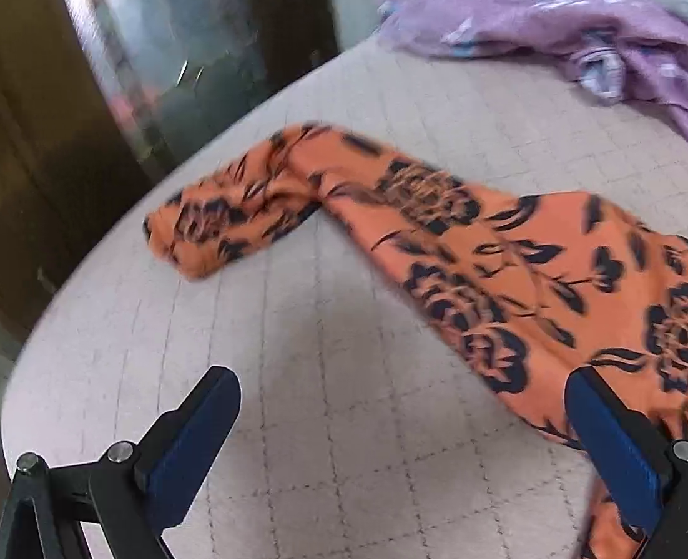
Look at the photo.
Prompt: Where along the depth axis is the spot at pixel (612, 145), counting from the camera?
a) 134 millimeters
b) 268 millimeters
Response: b

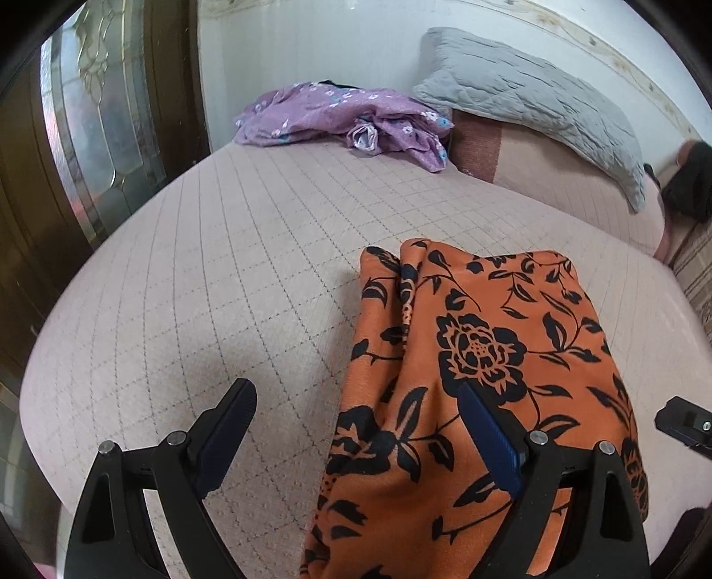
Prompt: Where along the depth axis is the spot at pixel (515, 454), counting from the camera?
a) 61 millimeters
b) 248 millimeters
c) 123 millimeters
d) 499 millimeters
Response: a

